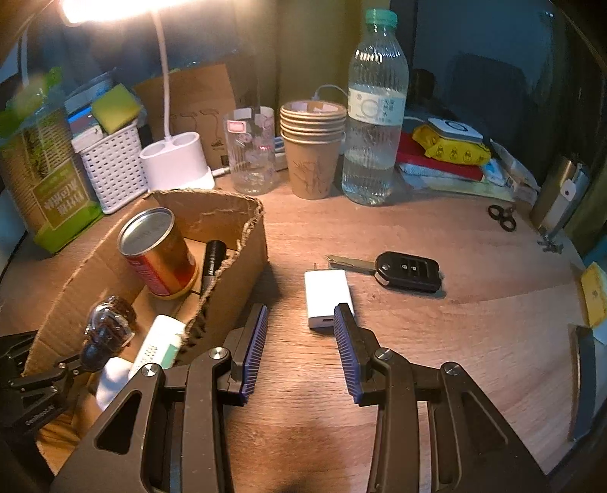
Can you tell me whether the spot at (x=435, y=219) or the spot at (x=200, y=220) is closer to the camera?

spot at (x=200, y=220)

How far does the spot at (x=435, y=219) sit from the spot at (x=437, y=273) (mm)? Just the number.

108

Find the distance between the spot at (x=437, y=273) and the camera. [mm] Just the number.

193

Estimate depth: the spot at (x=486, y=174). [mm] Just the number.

316

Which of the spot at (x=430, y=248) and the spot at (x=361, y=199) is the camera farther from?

spot at (x=361, y=199)

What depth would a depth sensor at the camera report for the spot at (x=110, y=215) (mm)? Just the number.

272

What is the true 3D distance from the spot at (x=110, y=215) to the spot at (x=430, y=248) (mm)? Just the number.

444

